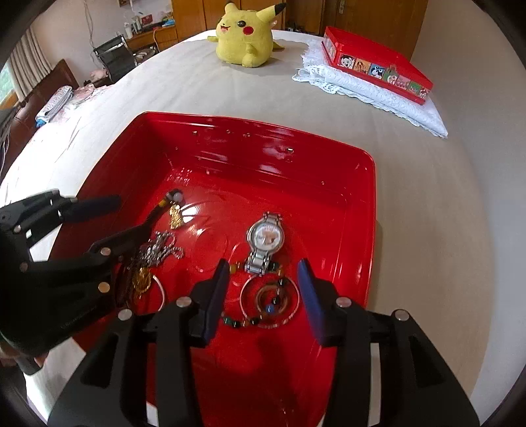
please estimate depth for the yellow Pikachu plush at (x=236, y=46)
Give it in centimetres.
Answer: 29.0 cm
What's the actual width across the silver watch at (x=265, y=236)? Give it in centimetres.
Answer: 2.7 cm
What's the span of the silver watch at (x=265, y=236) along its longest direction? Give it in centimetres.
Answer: 5.3 cm
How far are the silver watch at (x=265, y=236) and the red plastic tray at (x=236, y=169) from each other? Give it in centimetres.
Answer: 8.8 cm
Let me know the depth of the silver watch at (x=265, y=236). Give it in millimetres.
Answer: 162 mm
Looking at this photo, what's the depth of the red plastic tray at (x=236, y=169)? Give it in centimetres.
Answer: 21.1 cm
